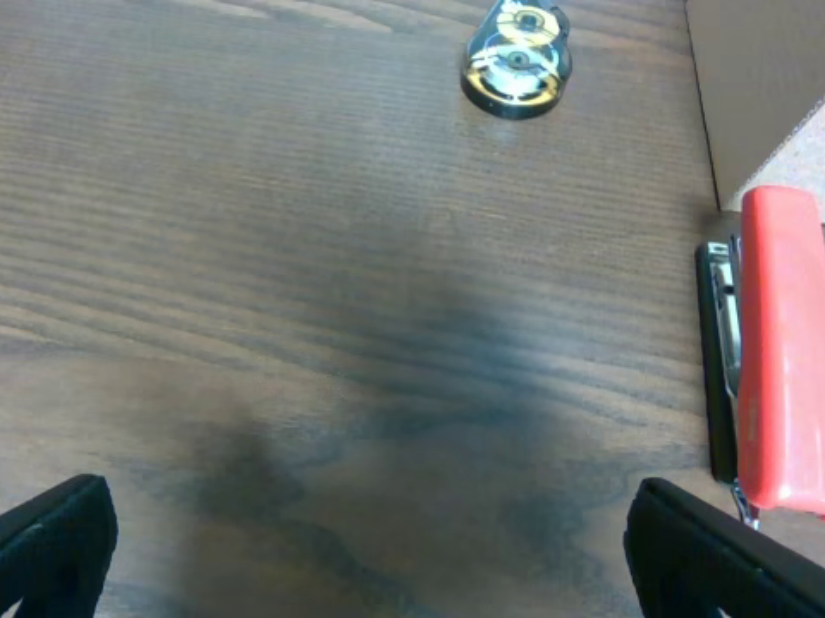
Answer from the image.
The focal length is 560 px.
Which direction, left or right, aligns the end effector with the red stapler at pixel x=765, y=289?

Right

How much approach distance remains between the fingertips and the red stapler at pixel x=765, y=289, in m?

~0.080 meters

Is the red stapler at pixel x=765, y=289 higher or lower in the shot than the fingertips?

Higher

